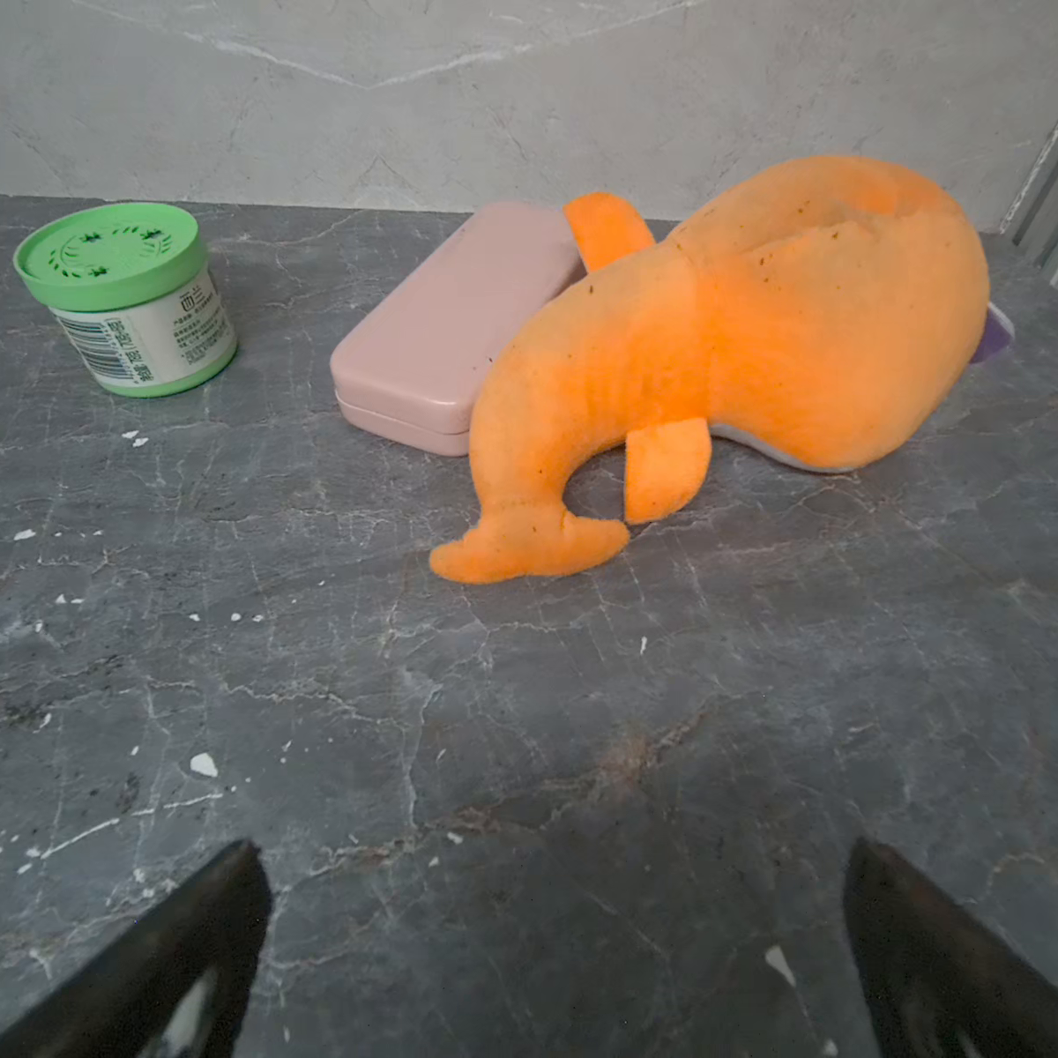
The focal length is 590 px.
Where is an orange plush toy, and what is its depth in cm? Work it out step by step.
Pixel: (741, 357)
Opposite edges: (470, 426), (978, 237)
Size in the image = √((978 − 470)² + (426 − 237)²) = 542 px
Real size ≈ 18.0 cm
Depth = focal length × real size / size in the image = 590 × 18.0 / 542 = 19.6 cm
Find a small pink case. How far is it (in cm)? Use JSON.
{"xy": [449, 321], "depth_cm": 25.3}
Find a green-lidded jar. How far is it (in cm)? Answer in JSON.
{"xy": [126, 298], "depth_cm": 22.6}
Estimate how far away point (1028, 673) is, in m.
0.196
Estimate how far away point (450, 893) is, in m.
0.151
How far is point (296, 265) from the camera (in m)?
0.333
